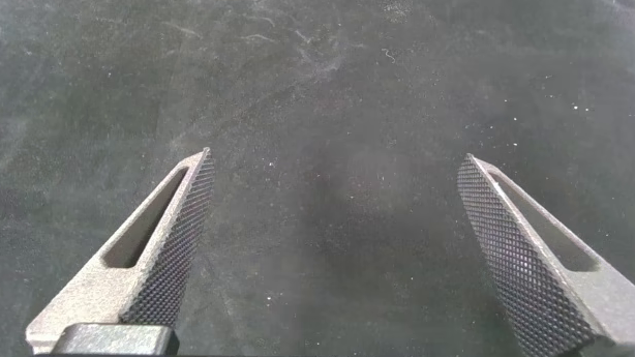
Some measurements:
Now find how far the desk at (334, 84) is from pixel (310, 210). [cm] 9.3
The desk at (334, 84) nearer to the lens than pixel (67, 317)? no
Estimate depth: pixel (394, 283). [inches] 7.7
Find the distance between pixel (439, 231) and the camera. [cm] 20.7
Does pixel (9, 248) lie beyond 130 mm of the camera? yes
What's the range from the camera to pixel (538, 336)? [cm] 8.5
